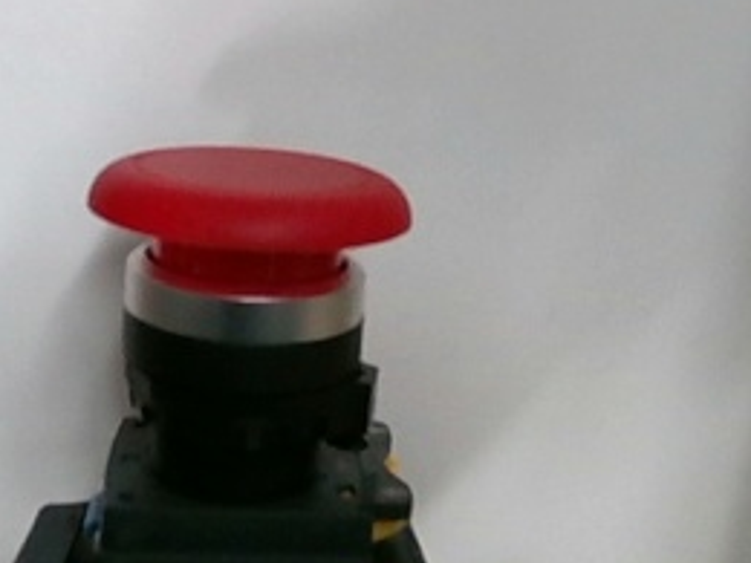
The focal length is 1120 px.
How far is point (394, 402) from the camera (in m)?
0.180
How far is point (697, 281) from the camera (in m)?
0.185
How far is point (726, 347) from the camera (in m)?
0.187
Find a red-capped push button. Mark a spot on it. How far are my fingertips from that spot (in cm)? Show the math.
Where the fingertips would meet: at (224, 561), depth ≈ 16.4 cm
Red-capped push button: at (249, 220), depth ≈ 12.8 cm
Ahead = object depth − fingertip depth = 12.8 − 16.4 = -3.6 cm
Right of the fingertips ≈ 0.5 cm
Down from the fingertips ≈ -5.2 cm
Distance = √(ahead² + right² + down²) = √((-3.6)² + 0.5² + (-5.2)²) = 6.3 cm
